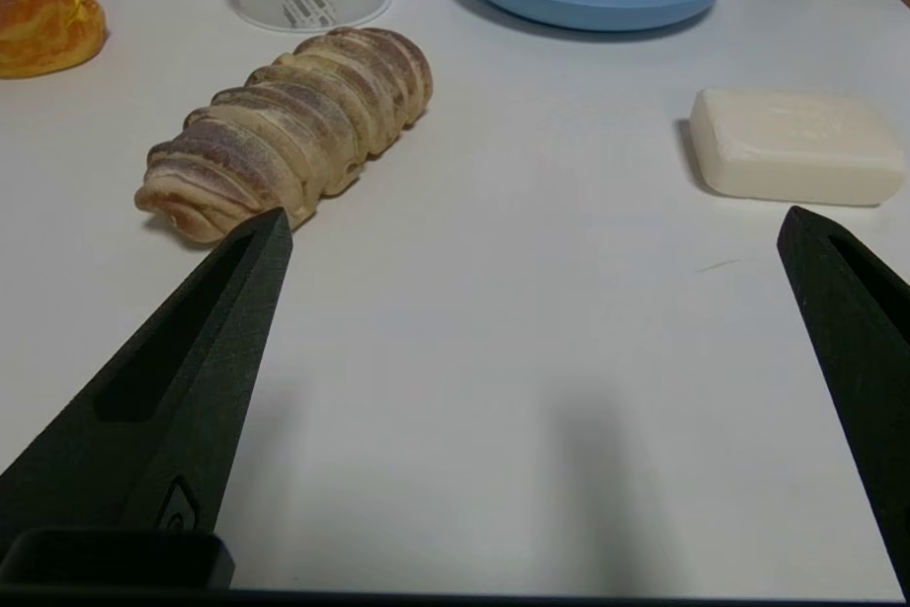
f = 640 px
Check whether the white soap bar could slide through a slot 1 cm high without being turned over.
No.
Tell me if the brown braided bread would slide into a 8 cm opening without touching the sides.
Yes.
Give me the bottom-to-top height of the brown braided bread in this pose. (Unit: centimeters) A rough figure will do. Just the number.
4
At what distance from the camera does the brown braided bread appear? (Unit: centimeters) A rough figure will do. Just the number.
26
